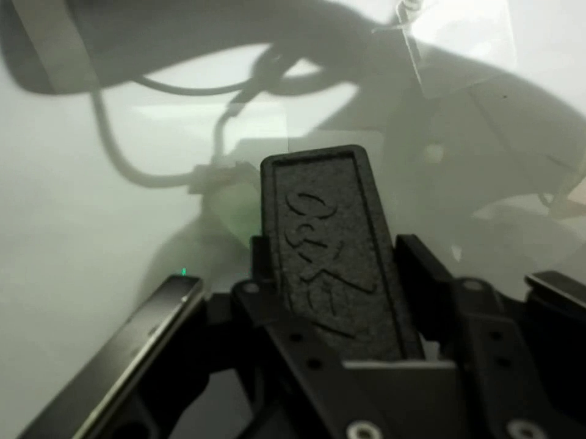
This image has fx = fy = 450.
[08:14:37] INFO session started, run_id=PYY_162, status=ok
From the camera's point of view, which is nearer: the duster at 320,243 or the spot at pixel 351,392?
the spot at pixel 351,392
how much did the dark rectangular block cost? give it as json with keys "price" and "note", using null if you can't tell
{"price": null, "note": "can't tell the price from the photo"}
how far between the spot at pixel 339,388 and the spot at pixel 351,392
0.2 cm
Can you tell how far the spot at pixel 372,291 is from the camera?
15.6 cm
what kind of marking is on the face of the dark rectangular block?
script-style lettering
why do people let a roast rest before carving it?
resting helps the meat hold on to its juices when it's cut.
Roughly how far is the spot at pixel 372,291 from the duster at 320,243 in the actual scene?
2.7 cm
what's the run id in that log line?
PYY_162
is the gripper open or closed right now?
it's closed around a dark rectangular block.
